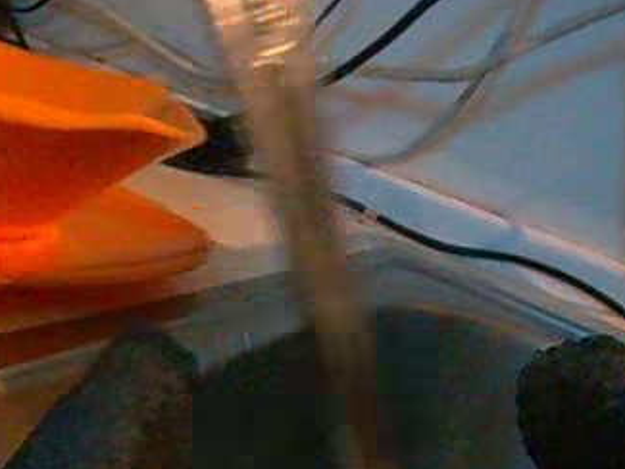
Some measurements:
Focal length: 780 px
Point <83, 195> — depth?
28 centimeters
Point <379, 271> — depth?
43 centimeters
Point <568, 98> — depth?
50 centimeters
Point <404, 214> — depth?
54 centimeters
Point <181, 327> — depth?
27 centimeters
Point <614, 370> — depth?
9 centimeters
